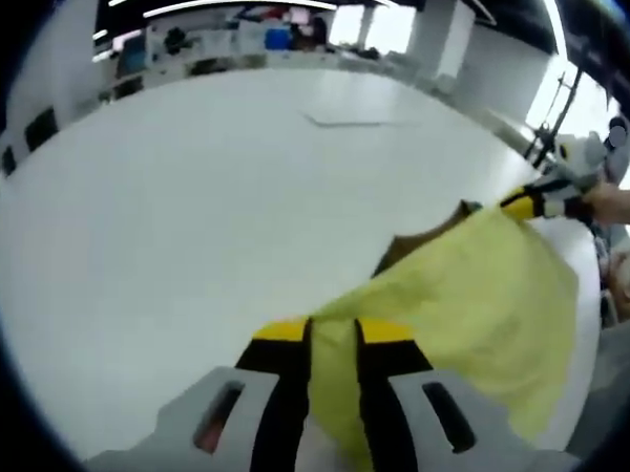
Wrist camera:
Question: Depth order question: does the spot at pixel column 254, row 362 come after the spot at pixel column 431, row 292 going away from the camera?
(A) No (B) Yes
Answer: A

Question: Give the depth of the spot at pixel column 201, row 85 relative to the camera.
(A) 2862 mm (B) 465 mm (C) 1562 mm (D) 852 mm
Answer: B

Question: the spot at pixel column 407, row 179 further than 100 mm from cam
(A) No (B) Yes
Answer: B

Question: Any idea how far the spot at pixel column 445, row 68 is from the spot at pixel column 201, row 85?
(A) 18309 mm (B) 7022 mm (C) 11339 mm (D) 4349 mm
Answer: D

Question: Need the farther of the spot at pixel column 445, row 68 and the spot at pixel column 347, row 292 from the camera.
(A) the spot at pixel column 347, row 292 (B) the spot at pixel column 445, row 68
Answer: B

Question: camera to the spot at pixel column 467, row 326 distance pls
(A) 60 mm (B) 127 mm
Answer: B

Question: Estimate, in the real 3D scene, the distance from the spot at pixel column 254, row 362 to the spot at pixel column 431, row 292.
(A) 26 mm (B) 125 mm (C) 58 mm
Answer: B

